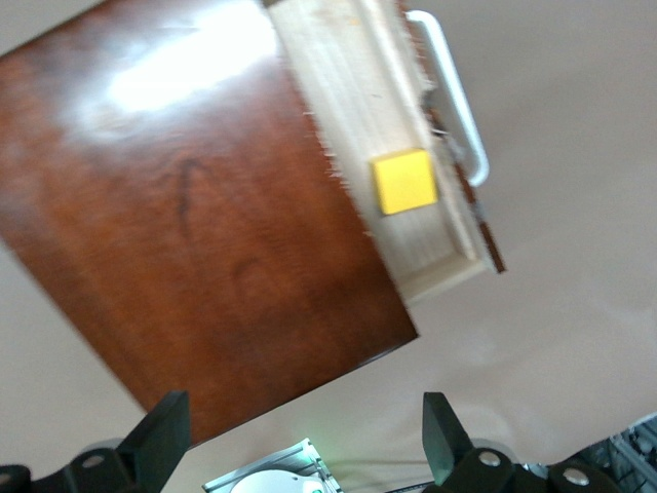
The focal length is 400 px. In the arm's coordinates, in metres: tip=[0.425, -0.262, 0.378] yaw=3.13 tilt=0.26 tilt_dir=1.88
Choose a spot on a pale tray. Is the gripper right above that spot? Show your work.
Pale tray: at (349, 93)
Going straight down, the gripper lands at: (300, 255)
Gap right in the picture ≈ 0.053 m
Gap up in the picture ≈ 0.129 m
Picture right, in the arm's axes = (cos(yaw), sin(yaw)) = (cos(3.13), sin(3.13)) = (-1.000, 0.012)
Picture up, in the arm's axes = (-sin(yaw), cos(yaw)) = (-0.012, -1.000)
Move = gap right × picture right + gap up × picture up = 0.053 × (-1.000, 0.012) + 0.129 × (-0.012, -1.000) = (-0.055, -0.128) m
Goal = tip + move = (0.425, -0.262) + (-0.055, -0.128) = (0.370, -0.390) m
Length of the move = √((-0.055)² + (-0.128)²) = 0.139 m
Lined up (within 0.02 m)? 0.139 ≥ 0.02, so no
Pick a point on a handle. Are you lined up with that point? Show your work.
Handle: at (452, 93)
Going straight down, the gripper lands at: (300, 255)
Gap right in the picture ≈ 0.145 m
Gap up in the picture ≈ 0.127 m
Picture right, in the arm's axes = (cos(yaw), sin(yaw)) = (cos(3.13), sin(3.13)) = (-1.000, 0.012)
Picture up, in the arm's axes = (-sin(yaw), cos(yaw)) = (-0.012, -1.000)
Move = gap right × picture right + gap up × picture up = 0.145 × (-1.000, 0.012) + 0.127 × (-0.012, -1.000) = (-0.147, -0.125) m
Goal = tip + move = (0.425, -0.262) + (-0.147, -0.125) = (0.278, -0.387) m
Length of the move = √((-0.147)² + (-0.125)²) = 0.193 m
Lined up (within 0.02 m)? 0.193 ≥ 0.02, so no
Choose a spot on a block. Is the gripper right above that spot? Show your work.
Block: at (404, 182)
Going straight down, the gripper lands at: (300, 255)
Gap right in the picture ≈ 0.102 m
Gap up in the picture ≈ 0.048 m
Picture right, in the arm's axes = (cos(yaw), sin(yaw)) = (cos(3.13), sin(3.13)) = (-1.000, 0.012)
Picture up, in the arm's axes = (-sin(yaw), cos(yaw)) = (-0.012, -1.000)
Move = gap right × picture right + gap up × picture up = 0.102 × (-1.000, 0.012) + 0.048 × (-0.012, -1.000) = (-0.103, -0.047) m
Goal = tip + move = (0.425, -0.262) + (-0.103, -0.047) = (0.322, -0.309) m
Length of the move = √((-0.103)² + (-0.047)²) = 0.113 m
Lined up (within 0.02 m)? 0.113 ≥ 0.02, so no
